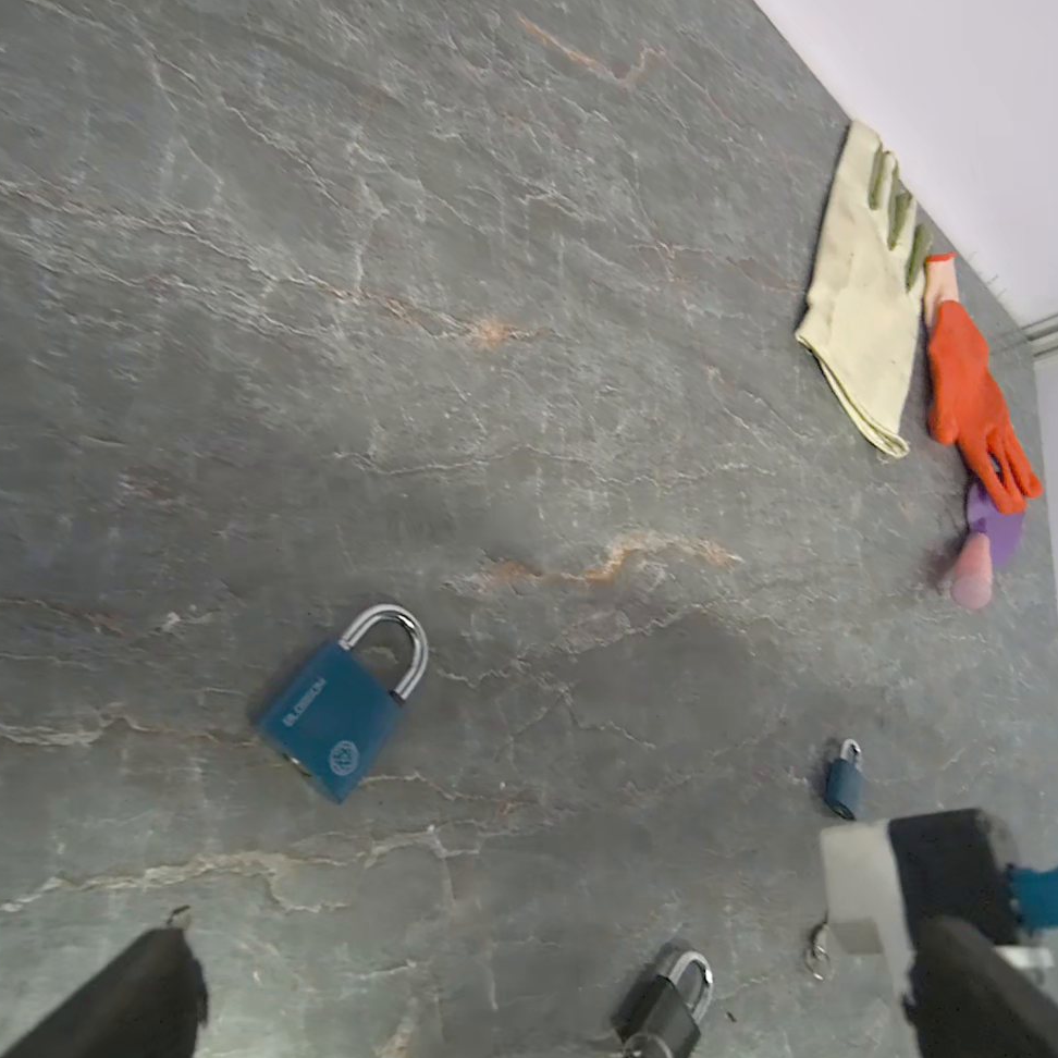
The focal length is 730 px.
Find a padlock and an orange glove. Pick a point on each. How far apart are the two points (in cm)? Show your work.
Padlock: pixel (333, 716), depth ≈ 23.7 cm
Orange glove: pixel (972, 417), depth ≈ 62.2 cm
Gap across the image ≈ 46.1 cm
Depth gap = 62.2 - 23.7 = 38.5 cm
Distance = sqrt(gap across the image^2 + depth gap^2) = sqrt(46.1^2 + 38.5^2) = 60.1 cm
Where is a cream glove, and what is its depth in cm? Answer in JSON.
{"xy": [856, 331], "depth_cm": 52.8}
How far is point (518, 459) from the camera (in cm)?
32.2
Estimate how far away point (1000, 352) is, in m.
0.780
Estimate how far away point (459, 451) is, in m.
0.303
